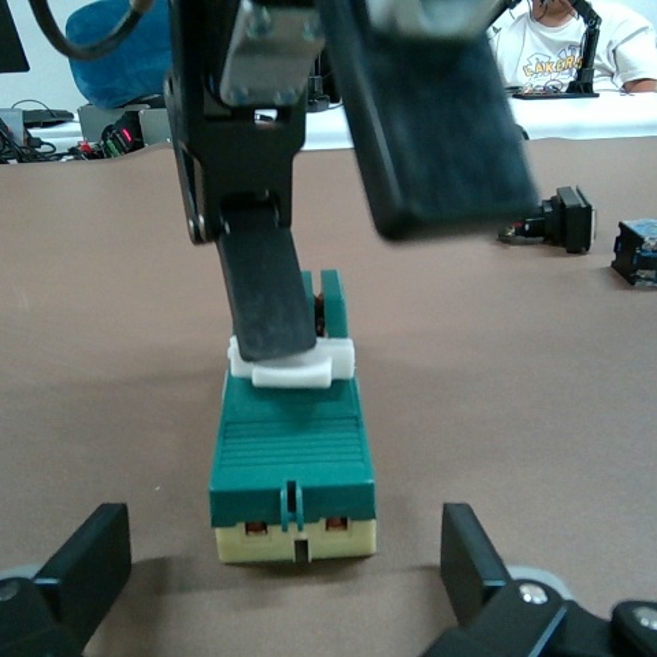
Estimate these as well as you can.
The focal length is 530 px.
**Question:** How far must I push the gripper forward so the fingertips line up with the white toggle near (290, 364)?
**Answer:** 0.5cm.

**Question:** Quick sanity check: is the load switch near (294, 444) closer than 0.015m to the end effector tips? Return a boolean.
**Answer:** False

